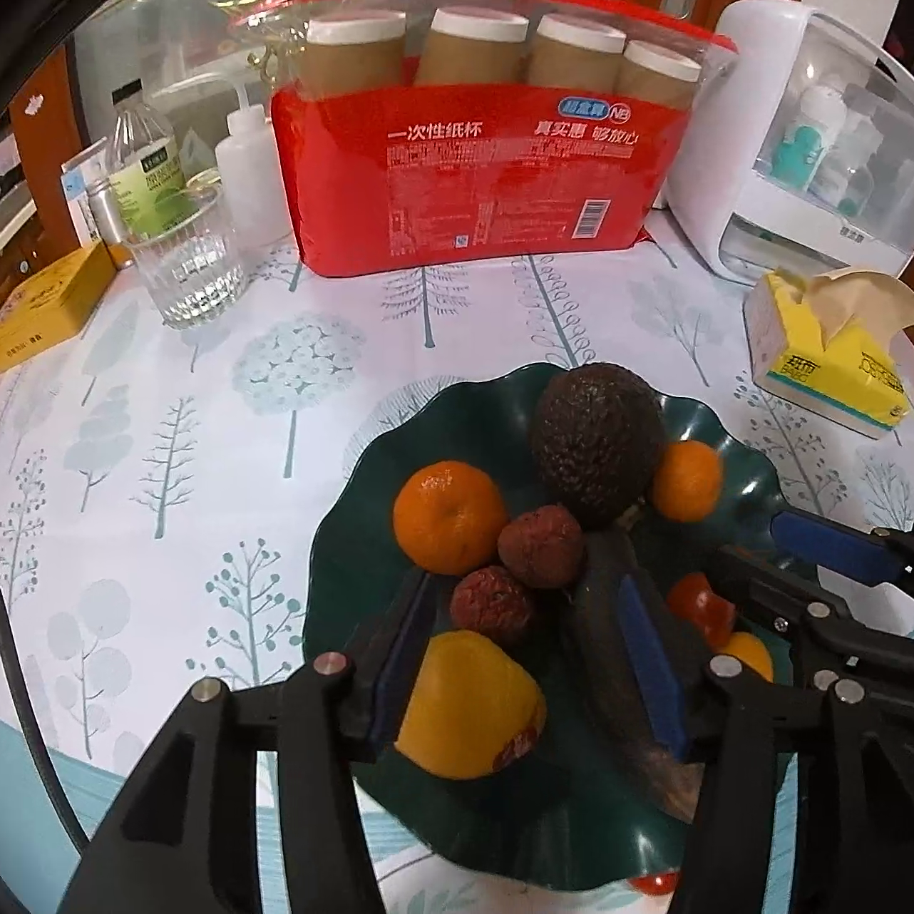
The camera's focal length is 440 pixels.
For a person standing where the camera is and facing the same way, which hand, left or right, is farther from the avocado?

left

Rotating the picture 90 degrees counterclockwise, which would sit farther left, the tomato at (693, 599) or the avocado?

the avocado

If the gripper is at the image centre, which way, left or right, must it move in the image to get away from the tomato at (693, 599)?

left

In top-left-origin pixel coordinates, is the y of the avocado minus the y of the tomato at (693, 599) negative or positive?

negative

